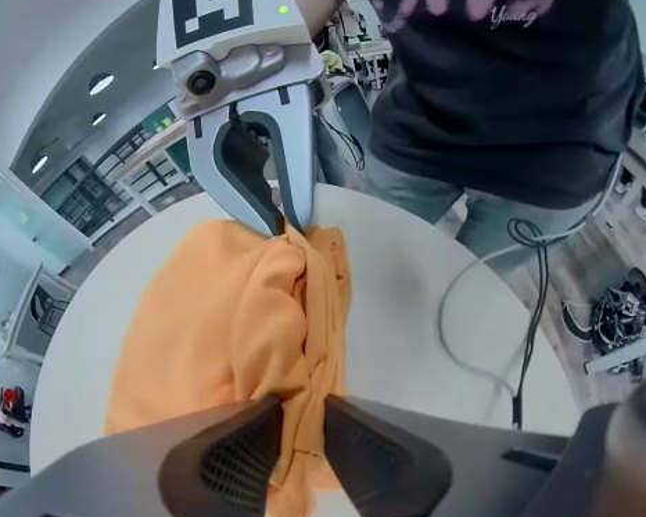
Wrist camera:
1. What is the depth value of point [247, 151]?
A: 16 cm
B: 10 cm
A
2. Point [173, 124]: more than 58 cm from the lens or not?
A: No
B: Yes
B
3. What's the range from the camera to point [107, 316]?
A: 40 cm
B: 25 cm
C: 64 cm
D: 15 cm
B
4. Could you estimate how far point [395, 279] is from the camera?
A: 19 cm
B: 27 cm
A
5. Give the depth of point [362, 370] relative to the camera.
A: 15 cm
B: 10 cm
A
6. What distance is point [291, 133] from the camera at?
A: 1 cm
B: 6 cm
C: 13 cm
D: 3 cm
C
